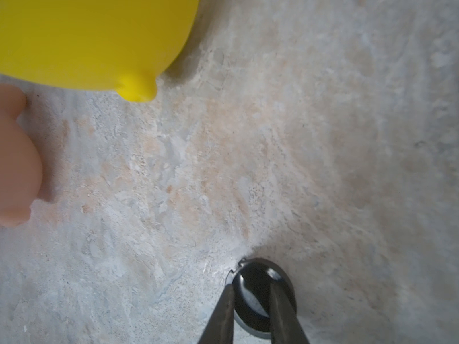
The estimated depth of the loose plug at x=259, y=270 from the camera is 9.4 centimeters.
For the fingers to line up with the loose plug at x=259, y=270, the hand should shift 0.3 centimeters to the right.
